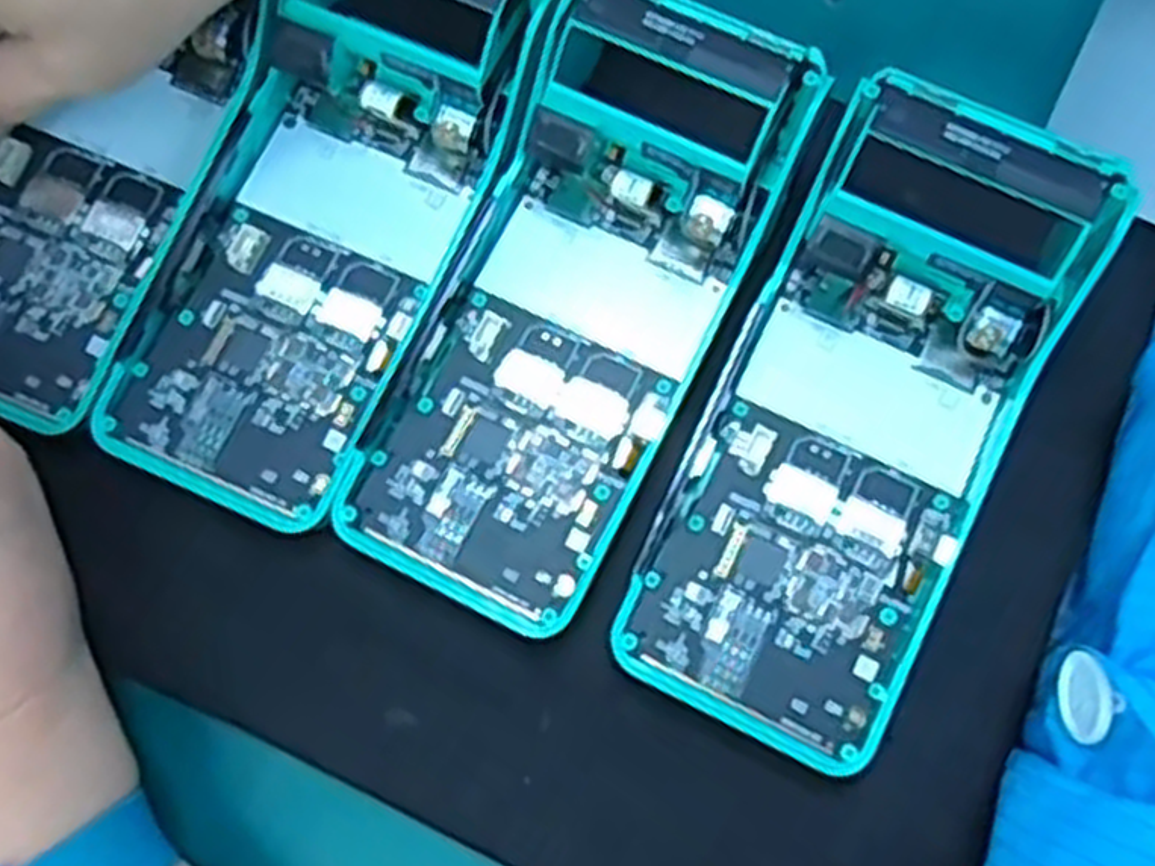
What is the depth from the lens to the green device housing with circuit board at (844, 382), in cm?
30.9
